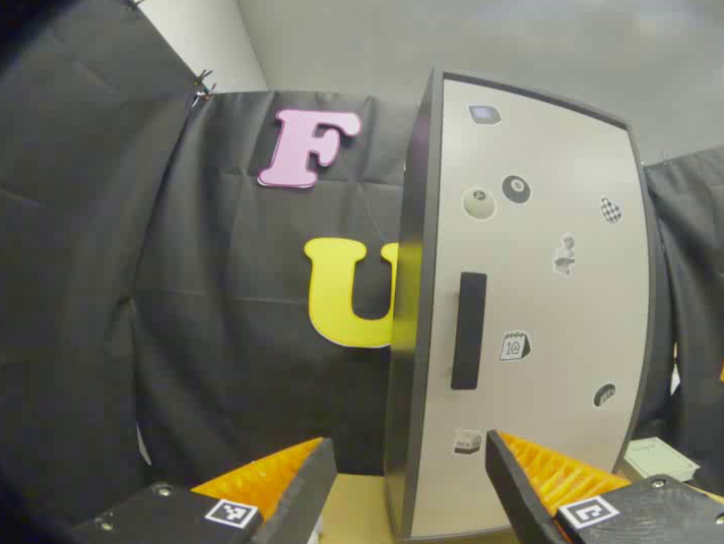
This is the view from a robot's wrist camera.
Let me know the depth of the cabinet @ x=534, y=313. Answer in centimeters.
The cabinet @ x=534, y=313 sits about 39.1cm away.
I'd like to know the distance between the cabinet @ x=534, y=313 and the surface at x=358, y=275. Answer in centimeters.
55.3cm
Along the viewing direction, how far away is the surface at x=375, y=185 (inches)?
The camera is 38.1in from the surface at x=375, y=185.
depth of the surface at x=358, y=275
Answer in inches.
Maybe 34.8in.
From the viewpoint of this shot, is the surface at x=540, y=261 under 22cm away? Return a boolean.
False
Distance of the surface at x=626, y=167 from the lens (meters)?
0.412m, roughly.
